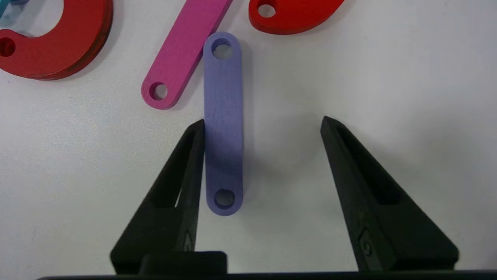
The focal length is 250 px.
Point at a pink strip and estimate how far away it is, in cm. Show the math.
Position in the image: (182, 51)
Endpoints: (166, 39), (200, 58)
Apparent span = sqrt((200 - 166)^2 + (58 - 39)^2) = 39 px
True span ≈ 1.7 cm
Distance = focal length * true span / apparent span = 250 * 1.7 / 39 = 10.9 cm
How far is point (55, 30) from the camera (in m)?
0.112
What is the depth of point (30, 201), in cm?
12.3
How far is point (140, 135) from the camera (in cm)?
11.8
